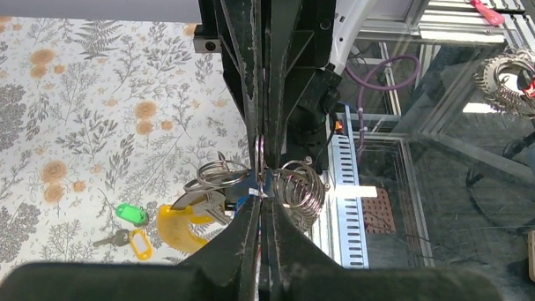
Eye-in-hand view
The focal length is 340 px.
<question>The yellow-tagged key at (x=140, y=244) sideways from the fingers: how far?
A. right by 18.2 centimeters
B. left by 18.2 centimeters</question>
<answer>B</answer>
<question>Still short of the yellow-tagged key at (x=140, y=244) after the jaws advance 30 centimeters straight ahead?
A. Yes
B. No</question>
<answer>B</answer>
<question>Is the gap between the fingertips and the green-tagged key at (x=133, y=214) smaller than 50 centimeters?
A. Yes
B. No</question>
<answer>A</answer>
